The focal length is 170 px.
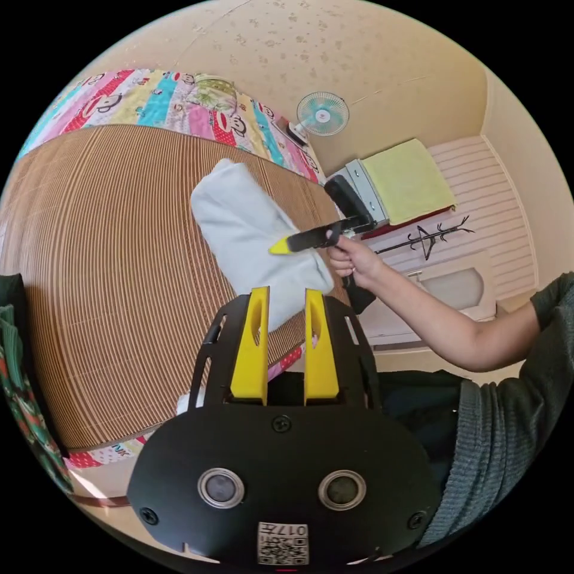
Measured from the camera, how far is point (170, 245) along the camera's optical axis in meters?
0.33

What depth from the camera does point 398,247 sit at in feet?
6.74

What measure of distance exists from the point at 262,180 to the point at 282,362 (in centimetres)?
70.6

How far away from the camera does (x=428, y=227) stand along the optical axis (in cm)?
168.3

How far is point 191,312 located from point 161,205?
281 millimetres

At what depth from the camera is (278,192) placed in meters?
0.69

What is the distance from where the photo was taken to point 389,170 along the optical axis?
5.164 feet

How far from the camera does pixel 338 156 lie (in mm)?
1660

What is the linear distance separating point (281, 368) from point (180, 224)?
47.3 cm

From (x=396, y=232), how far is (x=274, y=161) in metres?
2.07

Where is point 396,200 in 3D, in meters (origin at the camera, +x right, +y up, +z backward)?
(1.317, 1.120, -1.644)

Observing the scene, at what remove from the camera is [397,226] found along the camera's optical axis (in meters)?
1.94

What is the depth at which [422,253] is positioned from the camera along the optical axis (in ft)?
6.04

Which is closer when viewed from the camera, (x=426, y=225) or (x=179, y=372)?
(x=179, y=372)

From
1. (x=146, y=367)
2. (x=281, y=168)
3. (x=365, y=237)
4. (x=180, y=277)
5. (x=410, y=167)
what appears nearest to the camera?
(x=146, y=367)

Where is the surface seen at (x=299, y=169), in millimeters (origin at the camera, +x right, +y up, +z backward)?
(71, 770, -899)

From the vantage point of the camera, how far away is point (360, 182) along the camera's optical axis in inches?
68.52

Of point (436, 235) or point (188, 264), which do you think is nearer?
point (188, 264)

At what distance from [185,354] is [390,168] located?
258.8cm

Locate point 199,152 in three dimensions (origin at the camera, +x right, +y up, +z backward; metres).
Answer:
(-0.312, 0.489, -0.418)

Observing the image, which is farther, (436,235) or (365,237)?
(365,237)

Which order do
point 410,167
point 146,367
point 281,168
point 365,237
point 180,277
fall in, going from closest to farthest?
point 146,367 < point 180,277 < point 281,168 < point 410,167 < point 365,237

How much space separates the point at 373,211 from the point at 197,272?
203.4cm
